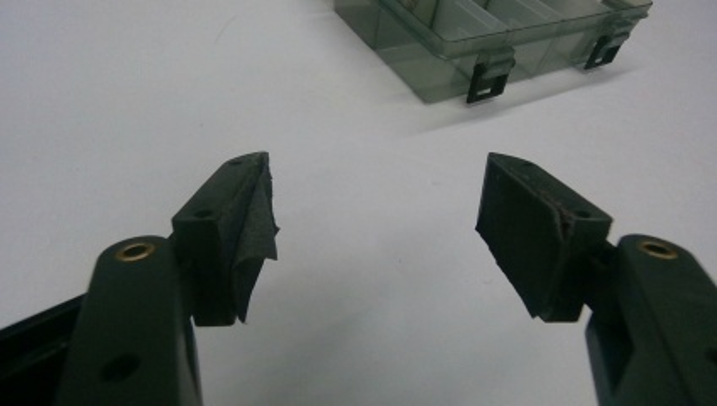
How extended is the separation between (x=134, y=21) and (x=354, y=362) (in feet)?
0.833

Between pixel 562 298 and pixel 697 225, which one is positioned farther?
pixel 697 225

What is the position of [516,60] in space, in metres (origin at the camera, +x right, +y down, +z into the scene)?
(0.099, -0.090, 0.230)

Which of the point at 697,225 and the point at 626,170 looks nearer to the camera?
the point at 697,225

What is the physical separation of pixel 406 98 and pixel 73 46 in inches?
7.85

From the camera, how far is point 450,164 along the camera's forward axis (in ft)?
0.637

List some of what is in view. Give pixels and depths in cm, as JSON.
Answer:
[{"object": "box", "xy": [474, 43], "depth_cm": 19.8}]

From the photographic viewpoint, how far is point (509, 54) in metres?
0.210

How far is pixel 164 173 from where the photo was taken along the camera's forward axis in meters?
0.166

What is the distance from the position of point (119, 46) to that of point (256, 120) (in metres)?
0.107

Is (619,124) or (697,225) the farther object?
(619,124)

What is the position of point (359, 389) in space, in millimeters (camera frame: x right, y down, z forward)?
(0, 62, 122)

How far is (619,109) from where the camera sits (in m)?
0.251

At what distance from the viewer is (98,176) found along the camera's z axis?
0.160 metres

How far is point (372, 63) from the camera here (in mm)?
244

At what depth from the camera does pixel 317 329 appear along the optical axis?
0.133 metres

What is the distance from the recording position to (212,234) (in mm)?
73

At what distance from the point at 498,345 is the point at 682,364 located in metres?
0.095
